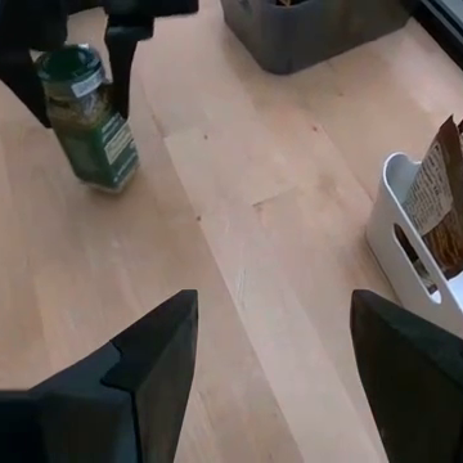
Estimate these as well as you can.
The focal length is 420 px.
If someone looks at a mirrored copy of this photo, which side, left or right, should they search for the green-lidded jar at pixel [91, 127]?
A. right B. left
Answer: A
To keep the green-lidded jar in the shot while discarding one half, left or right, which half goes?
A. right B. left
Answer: A
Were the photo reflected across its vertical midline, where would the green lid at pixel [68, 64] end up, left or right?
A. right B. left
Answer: A
